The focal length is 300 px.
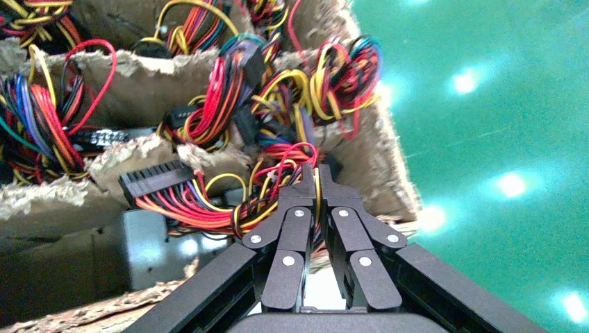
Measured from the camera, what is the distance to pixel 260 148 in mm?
208

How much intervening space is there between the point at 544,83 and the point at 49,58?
2.712 metres

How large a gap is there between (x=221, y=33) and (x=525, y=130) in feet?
7.265

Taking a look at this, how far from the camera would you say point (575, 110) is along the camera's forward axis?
207.6 cm

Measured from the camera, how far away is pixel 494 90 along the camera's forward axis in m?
1.910

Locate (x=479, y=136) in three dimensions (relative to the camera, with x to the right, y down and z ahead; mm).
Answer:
(1064, -195, 1746)

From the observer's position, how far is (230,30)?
0.230 metres

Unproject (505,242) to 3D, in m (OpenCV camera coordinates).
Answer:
(1.081, 0.376, 1.553)

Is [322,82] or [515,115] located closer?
[322,82]

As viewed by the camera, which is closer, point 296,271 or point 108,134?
point 296,271

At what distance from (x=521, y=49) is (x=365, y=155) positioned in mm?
2571

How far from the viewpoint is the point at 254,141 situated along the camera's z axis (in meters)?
0.206

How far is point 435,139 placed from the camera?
1.646m

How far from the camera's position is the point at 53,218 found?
18.0 cm

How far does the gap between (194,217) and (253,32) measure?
0.528 feet

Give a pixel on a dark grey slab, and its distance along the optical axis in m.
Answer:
[160, 243], 0.228 m

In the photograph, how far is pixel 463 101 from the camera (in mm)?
1799

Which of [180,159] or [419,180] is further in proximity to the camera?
[419,180]
